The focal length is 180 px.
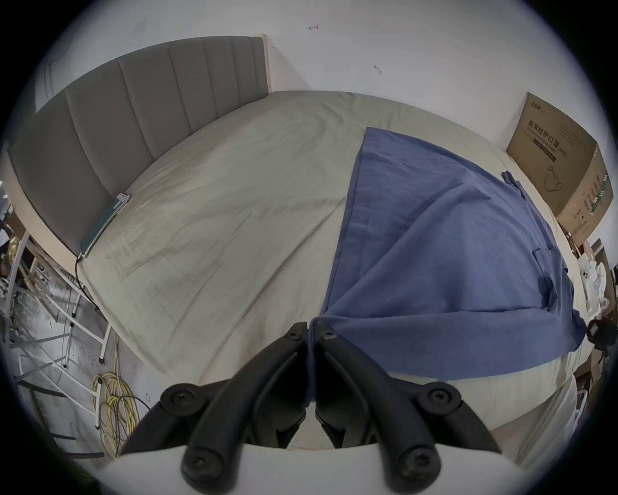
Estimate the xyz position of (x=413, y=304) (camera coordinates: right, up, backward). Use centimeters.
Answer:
(8.8, -4.8, -13.6)

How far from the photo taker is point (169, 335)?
12.1 cm

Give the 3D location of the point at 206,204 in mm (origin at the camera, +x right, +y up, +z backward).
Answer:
(-137, 59, -216)

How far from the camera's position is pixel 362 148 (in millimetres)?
296

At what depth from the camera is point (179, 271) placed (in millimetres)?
158

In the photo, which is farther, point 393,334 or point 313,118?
point 313,118

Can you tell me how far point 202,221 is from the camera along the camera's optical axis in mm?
197

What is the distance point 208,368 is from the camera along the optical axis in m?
0.109

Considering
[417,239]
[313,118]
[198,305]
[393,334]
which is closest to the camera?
[393,334]

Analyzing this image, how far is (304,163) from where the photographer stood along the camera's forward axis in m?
0.263

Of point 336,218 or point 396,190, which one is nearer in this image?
point 336,218

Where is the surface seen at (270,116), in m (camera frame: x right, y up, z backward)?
(-0.110, 0.375, -0.429)

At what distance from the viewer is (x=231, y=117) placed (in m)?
0.473

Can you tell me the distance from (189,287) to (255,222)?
3.81 inches

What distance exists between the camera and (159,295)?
14.2 centimetres

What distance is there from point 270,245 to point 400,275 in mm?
125

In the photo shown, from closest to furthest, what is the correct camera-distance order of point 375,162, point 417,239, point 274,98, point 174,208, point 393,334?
point 393,334 < point 417,239 < point 174,208 < point 375,162 < point 274,98

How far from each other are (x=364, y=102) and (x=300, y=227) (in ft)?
2.322

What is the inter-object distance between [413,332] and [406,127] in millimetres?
542

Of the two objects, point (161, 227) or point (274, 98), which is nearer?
point (161, 227)

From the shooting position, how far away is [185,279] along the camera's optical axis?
0.154 meters

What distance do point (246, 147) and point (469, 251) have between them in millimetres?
399

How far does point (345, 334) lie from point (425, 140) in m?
0.496
